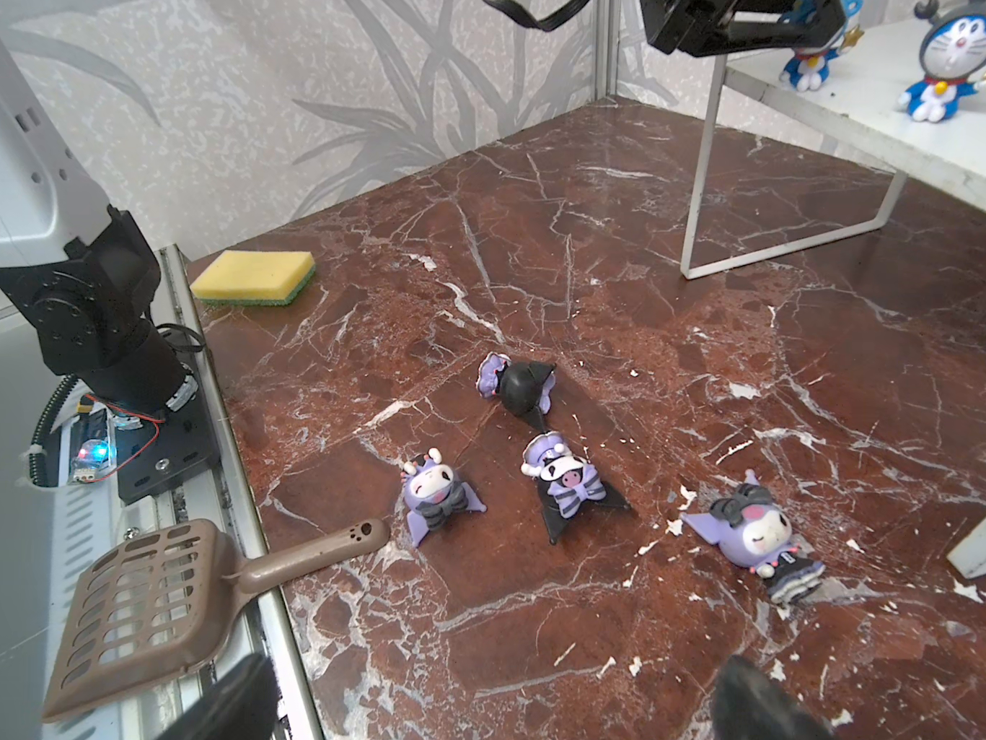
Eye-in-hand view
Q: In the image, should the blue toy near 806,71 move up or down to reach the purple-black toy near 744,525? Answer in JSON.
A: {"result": "down"}
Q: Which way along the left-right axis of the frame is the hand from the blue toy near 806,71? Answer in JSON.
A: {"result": "left"}
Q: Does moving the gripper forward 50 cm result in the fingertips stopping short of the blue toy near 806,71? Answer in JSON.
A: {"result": false}
